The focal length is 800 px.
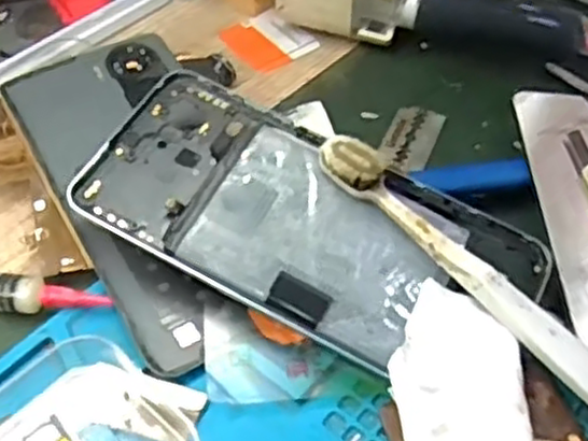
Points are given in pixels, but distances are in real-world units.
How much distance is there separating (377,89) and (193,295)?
0.486 ft

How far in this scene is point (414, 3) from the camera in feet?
1.223

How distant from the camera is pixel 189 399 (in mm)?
271

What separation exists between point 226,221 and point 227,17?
0.169 metres

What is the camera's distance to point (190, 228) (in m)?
0.286

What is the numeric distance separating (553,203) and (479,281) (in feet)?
0.198

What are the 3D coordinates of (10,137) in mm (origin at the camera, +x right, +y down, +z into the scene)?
(-117, -35, 335)

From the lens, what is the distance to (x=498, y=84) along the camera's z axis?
15.22 inches

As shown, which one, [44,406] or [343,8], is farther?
[343,8]

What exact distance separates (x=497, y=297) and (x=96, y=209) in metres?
0.145

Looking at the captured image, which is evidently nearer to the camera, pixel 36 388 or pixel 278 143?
pixel 36 388

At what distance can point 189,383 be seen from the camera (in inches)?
10.80

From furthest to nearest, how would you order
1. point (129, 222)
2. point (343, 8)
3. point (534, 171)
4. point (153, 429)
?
point (343, 8)
point (534, 171)
point (129, 222)
point (153, 429)

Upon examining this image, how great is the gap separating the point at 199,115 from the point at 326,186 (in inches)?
2.39

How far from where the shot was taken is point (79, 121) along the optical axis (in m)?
0.343

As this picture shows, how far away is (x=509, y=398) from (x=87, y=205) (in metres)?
0.160

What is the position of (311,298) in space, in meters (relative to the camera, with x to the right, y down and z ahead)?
(0.006, 0.027, 0.281)

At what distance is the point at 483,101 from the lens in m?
0.378

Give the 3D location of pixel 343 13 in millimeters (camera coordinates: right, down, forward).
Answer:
(24, -100, 381)

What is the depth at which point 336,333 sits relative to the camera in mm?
279

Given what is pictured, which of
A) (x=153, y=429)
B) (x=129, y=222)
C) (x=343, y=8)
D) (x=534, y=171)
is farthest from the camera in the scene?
(x=343, y=8)

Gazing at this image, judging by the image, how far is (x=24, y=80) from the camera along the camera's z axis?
0.357 m
